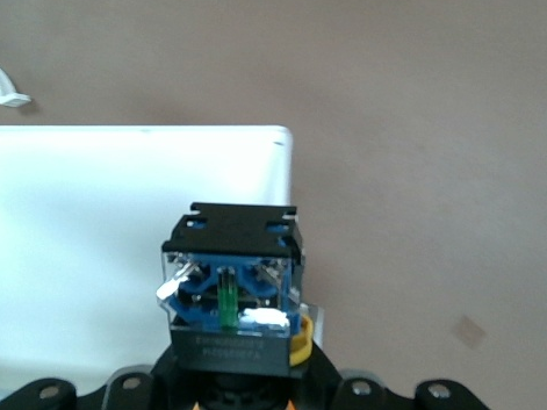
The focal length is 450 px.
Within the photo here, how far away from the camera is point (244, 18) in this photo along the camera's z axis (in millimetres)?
510

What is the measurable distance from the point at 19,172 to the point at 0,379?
15.2cm

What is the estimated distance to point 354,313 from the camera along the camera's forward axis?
490mm

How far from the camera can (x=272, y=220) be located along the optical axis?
0.13m

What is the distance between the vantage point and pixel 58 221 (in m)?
0.32

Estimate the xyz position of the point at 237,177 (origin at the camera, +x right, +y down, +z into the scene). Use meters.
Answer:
(-0.024, -0.019, 0.297)

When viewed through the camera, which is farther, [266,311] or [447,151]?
[447,151]

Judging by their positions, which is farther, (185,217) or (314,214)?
(314,214)

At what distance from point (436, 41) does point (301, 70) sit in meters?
0.15

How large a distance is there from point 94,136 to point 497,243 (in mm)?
400

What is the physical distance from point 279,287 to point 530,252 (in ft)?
1.43

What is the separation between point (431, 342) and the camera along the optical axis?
18.79 inches

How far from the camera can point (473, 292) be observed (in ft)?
1.54

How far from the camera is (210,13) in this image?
51.7cm

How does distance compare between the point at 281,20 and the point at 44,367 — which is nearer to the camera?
the point at 44,367

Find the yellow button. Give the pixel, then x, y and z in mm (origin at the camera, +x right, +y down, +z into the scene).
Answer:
[303,340], at (9, 39, 132)

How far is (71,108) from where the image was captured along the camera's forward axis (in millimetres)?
544

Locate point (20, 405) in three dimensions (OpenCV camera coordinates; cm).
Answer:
(-6.0, 4.8, 10.8)
